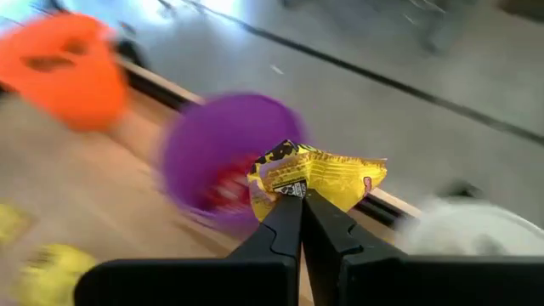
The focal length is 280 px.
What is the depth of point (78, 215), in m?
0.347
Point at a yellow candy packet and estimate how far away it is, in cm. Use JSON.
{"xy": [295, 168], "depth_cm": 10.5}
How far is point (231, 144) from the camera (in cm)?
35.4
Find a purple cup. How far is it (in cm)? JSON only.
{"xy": [229, 128], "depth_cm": 33.4}
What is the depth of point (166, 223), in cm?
34.2
